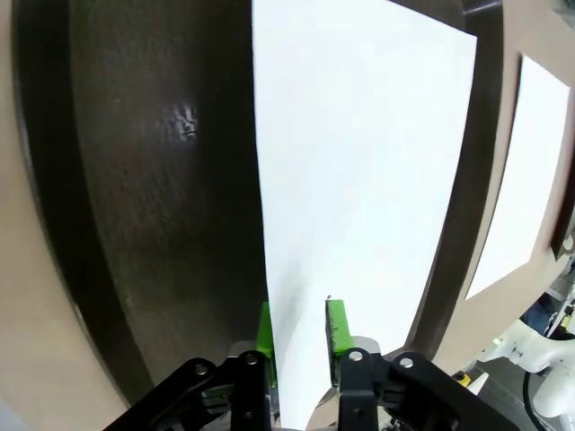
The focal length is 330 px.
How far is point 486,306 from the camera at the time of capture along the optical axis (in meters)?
0.414

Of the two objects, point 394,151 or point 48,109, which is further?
point 394,151

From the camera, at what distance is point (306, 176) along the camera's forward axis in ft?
0.559

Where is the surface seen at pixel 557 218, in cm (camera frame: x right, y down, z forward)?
(52.8, 0.0, 47.5)

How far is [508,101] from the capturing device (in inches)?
9.90

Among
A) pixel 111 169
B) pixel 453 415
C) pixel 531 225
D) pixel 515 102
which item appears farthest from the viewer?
pixel 531 225

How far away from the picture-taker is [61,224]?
11.9cm

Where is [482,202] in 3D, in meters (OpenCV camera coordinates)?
(0.160, -0.013, 0.233)

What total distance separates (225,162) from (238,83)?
3.8cm

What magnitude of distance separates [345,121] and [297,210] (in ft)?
0.180

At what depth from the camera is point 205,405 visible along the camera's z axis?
3.53 inches

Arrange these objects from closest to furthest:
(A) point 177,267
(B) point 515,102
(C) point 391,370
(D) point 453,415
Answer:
(D) point 453,415 < (C) point 391,370 < (A) point 177,267 < (B) point 515,102

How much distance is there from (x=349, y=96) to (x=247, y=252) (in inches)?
4.02

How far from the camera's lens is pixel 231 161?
153 mm

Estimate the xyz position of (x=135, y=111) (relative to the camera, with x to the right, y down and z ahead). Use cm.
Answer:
(-6.5, -4.6, 12.4)

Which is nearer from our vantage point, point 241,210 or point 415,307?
point 241,210

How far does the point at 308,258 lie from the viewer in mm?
192

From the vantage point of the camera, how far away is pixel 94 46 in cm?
10.4

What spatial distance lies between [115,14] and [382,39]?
0.139m

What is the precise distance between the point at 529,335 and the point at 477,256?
2.188ft

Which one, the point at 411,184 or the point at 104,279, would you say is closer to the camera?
the point at 104,279

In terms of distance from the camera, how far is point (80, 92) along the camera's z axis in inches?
4.31

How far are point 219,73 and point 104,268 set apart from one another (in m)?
0.108
